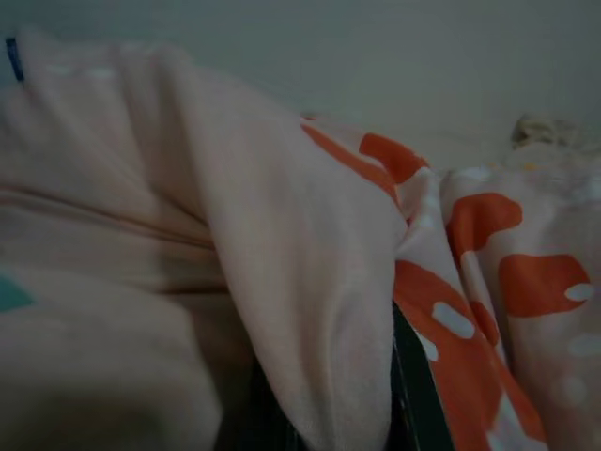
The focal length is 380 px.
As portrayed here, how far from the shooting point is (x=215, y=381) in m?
0.074

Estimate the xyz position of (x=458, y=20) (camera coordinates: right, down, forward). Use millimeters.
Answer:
(354, -468, 857)

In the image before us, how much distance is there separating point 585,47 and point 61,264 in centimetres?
122.1

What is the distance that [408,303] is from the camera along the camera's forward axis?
0.104 metres

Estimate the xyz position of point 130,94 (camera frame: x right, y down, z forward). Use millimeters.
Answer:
(-46, -35, 100)

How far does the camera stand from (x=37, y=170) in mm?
91

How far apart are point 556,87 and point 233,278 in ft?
3.927

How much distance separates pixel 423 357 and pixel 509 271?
0.074 m

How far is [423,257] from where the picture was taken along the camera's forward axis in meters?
0.119

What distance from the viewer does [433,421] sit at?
0.061 meters

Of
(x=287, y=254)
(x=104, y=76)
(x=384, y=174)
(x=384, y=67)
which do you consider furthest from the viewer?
(x=384, y=67)

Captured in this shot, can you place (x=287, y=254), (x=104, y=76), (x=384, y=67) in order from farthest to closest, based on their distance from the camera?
(x=384, y=67) > (x=104, y=76) > (x=287, y=254)

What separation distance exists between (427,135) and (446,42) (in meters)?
0.223

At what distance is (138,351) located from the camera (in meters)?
0.074

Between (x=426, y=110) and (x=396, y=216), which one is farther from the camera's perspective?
(x=426, y=110)

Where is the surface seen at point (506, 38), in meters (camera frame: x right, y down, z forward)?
(0.480, -0.443, 0.888)

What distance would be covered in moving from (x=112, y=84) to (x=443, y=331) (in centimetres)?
11.2

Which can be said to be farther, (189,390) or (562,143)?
(562,143)

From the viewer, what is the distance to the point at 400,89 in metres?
0.915

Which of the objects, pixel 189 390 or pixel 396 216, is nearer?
pixel 189 390

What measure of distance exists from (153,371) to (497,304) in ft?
0.350

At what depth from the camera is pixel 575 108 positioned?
1.037 meters

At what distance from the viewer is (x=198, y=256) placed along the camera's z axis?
0.087 m
